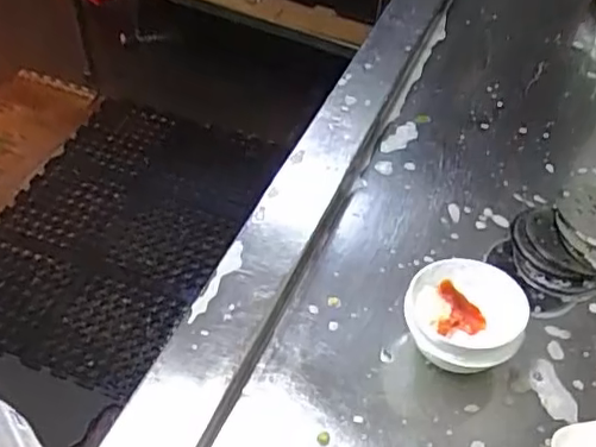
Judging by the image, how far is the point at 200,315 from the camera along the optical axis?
65.1 centimetres

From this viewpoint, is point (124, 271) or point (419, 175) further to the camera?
point (124, 271)

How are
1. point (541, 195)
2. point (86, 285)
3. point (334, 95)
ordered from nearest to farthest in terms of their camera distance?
point (541, 195)
point (334, 95)
point (86, 285)

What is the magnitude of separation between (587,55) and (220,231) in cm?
114.3

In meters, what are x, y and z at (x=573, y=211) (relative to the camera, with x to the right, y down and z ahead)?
(0.315, -0.014, 0.767)

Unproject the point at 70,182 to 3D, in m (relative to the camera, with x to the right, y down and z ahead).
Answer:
(-0.690, -0.123, 2.118)

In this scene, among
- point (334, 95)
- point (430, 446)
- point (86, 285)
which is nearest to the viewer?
point (430, 446)

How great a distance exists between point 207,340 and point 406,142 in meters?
0.39

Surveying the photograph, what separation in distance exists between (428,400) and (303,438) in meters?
0.12

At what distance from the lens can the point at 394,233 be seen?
0.77 meters

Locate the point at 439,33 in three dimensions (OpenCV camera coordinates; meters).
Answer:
(0.216, -0.289, 1.044)

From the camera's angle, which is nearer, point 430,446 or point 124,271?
point 430,446

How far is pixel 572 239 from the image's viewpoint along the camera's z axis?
73.7 centimetres

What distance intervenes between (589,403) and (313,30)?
4.713 ft

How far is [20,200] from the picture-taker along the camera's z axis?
2042 mm

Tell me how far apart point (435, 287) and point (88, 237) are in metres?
1.50

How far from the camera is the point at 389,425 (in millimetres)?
602

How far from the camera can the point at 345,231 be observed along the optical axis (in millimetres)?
773

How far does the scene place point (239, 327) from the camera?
63.5cm

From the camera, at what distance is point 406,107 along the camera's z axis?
2.920 feet

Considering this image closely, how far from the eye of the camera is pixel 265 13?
185.9 cm

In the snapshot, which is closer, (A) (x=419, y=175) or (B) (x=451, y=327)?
(B) (x=451, y=327)

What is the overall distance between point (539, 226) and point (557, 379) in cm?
18.3
